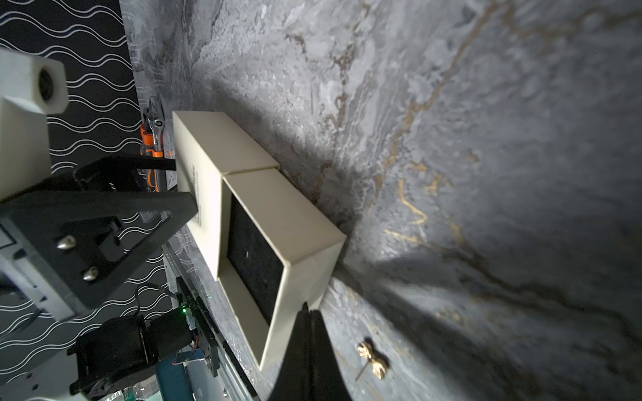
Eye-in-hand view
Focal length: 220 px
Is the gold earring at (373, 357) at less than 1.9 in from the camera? no
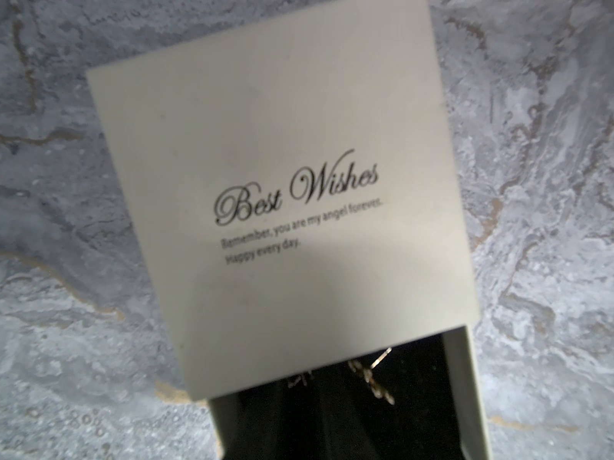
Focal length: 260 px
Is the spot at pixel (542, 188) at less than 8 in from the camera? yes
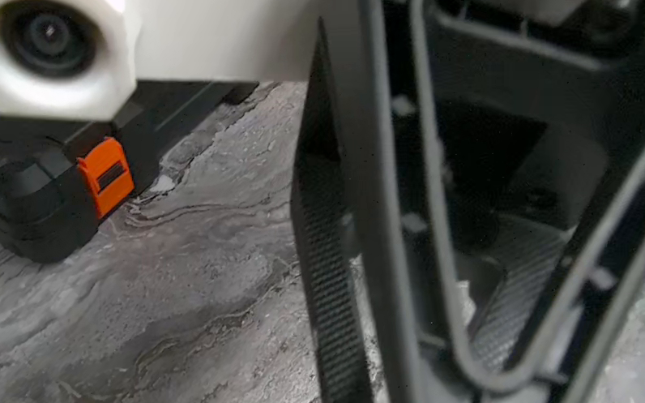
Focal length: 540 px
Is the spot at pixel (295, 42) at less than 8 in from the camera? yes
